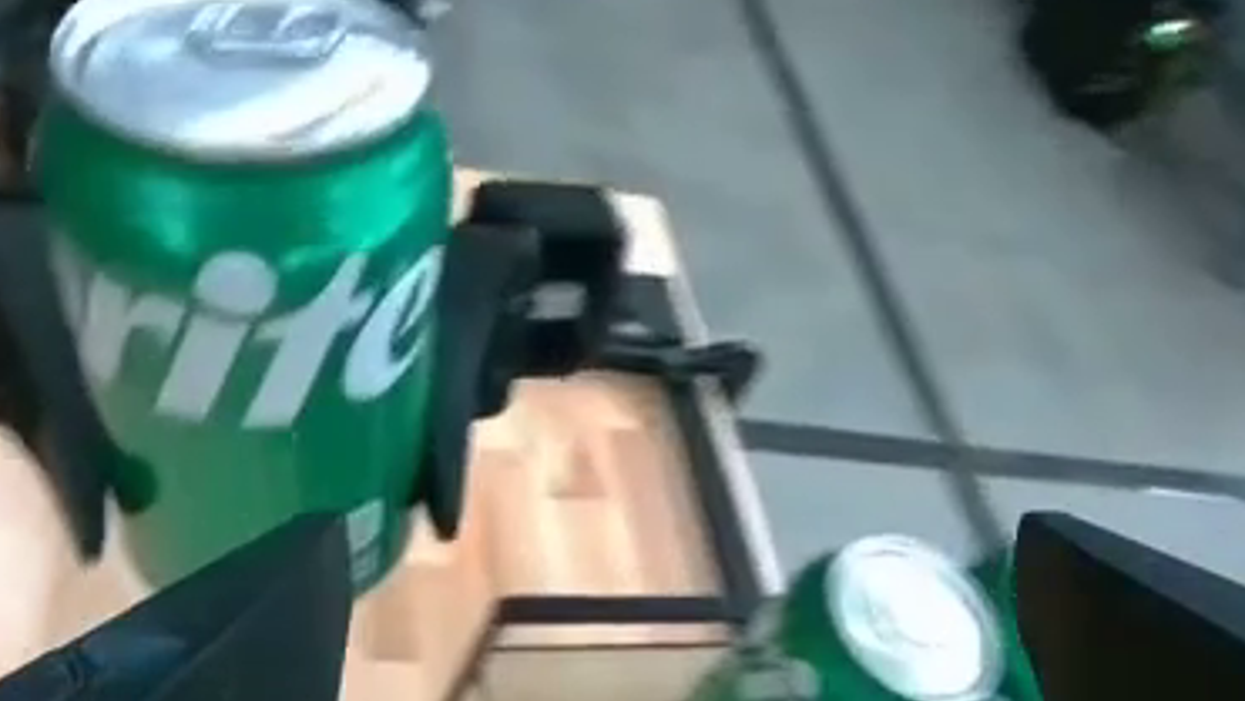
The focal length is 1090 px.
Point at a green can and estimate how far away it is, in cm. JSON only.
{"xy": [236, 139], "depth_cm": 15.0}
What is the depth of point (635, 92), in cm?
256.8
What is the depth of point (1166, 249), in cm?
299.2
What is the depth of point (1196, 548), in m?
2.17
